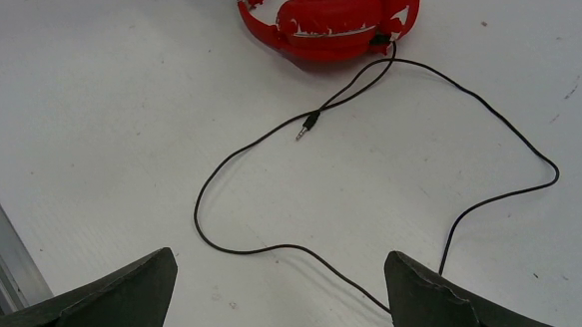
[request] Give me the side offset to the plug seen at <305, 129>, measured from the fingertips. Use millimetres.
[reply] 14 mm right
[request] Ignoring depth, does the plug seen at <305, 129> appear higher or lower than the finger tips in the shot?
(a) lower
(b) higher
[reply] b
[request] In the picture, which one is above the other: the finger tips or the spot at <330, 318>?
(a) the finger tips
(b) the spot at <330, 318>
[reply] a
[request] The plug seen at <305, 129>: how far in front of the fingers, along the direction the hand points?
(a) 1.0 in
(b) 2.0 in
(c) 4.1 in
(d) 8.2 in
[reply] d
